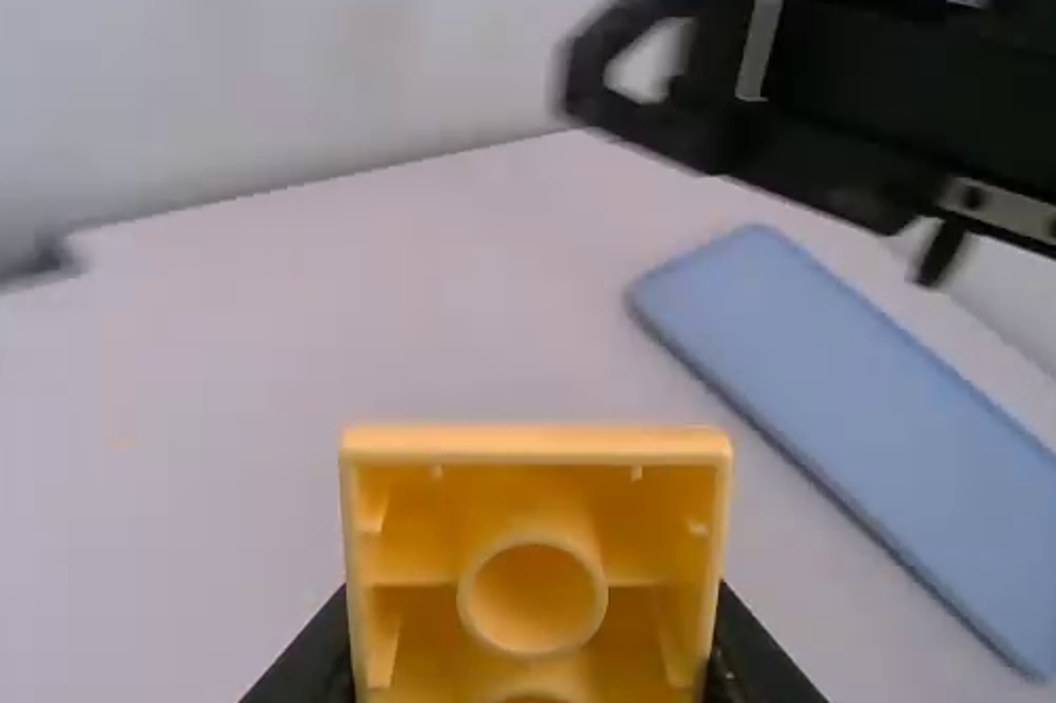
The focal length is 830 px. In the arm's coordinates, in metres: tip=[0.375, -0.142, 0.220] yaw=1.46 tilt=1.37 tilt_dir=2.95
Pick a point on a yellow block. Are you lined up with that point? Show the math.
Yellow block: pixel (533, 653)
Where the gripper would land if lowered vertically: (529, 619)
Offset right in the image ≈ -0.005 m
Offset up in the image ≈ -0.012 m
Image right, in the arm's axes = (cos(yaw), sin(yaw)) = (cos(1.46), sin(1.46)) = (0.111, 0.994)
Image up, in the arm's axes = (-sin(yaw), cos(yaw)) = (-0.994, 0.111)
Move = offset right × image right + offset up × image up = -0.005 × (0.111, 0.994) + (-0.012) × (-0.994, 0.111) = (0.011, -0.006) m
Target = tip + move = (0.375, -0.142) + (0.011, -0.006) = (0.386, -0.148) m
Length of the move = √(0.011² + (-0.006)²) = 0.013 m
Lined up (within 0.02 m)? 0.013 < 0.02, so yes
